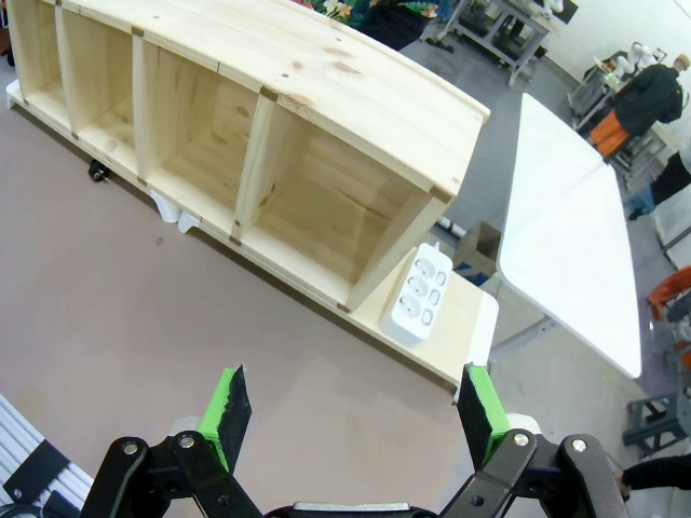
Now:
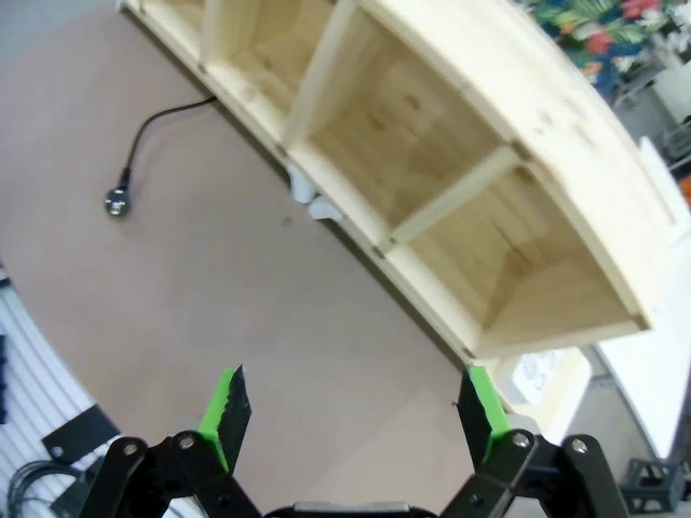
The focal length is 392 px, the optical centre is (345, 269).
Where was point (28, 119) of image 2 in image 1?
out of view
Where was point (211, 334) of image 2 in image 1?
[110, 343]
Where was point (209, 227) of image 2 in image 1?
[98, 258]
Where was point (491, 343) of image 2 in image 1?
[360, 293]
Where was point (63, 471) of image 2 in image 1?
[25, 510]
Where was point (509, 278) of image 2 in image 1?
[371, 236]
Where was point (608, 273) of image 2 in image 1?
[384, 161]
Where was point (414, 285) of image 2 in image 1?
[272, 259]
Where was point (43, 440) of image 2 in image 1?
[4, 486]
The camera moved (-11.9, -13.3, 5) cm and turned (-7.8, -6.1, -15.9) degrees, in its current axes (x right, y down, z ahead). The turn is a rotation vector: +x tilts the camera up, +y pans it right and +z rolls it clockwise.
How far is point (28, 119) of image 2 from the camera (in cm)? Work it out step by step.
Match in image 1: out of view, so can't triangulate
Depth by eye: about 43.7 cm
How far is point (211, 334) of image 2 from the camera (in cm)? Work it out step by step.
Match in image 1: (110, 343)
Lens distortion: too large to triangulate
Depth by eye: about 47.2 cm
